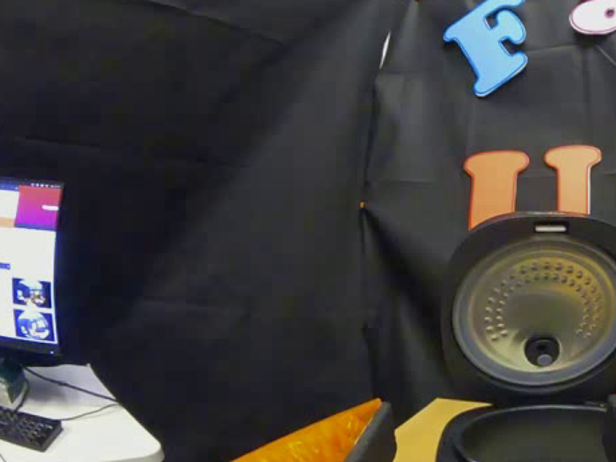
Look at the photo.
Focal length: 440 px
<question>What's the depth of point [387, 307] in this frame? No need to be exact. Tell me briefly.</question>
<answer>Maybe 1.01 m.</answer>
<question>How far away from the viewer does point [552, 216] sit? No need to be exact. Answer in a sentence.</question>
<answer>It's about 0.34 m away.</answer>
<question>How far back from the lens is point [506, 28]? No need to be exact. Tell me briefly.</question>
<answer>Estimated at 0.90 m.</answer>
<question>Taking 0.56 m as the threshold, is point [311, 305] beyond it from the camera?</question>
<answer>yes</answer>
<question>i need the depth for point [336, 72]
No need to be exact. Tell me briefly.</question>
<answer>Roughly 1.09 m.</answer>
